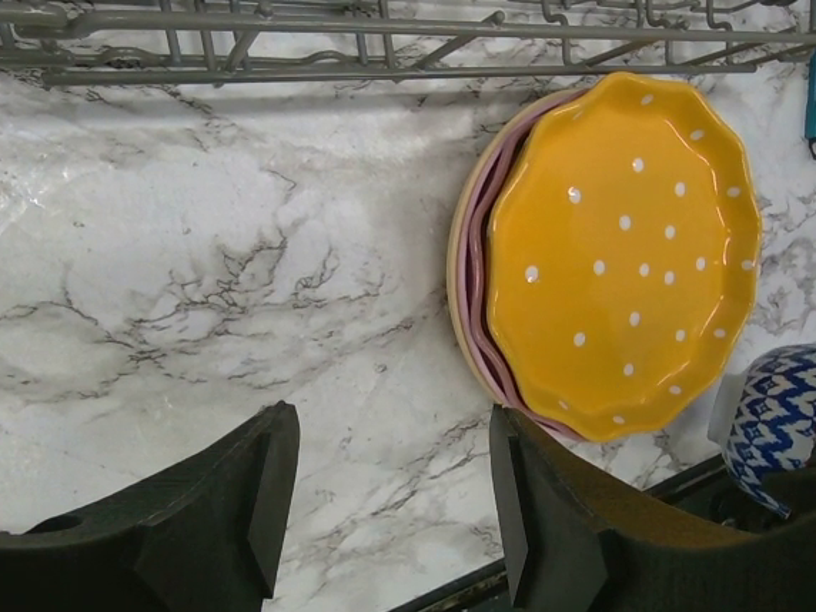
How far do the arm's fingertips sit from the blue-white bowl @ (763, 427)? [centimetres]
Roughly 28 cm.
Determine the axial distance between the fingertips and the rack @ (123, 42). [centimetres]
Roughly 16 cm.
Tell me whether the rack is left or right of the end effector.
Left.
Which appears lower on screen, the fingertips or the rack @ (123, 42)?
The fingertips.
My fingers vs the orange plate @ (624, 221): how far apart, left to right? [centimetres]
Right: 12 cm.
